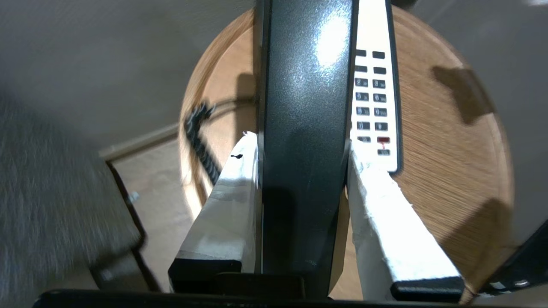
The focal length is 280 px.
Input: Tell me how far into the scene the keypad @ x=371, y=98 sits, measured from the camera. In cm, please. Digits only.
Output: 29.1
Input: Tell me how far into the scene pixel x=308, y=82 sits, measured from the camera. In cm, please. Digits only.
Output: 11.3
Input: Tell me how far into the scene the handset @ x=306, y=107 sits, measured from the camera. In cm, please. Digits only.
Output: 11.4
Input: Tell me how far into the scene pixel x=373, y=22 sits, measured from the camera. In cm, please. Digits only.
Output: 31.1
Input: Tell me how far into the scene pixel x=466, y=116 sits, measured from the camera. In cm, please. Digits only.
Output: 35.8
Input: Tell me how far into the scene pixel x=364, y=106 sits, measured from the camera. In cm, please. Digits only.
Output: 28.8
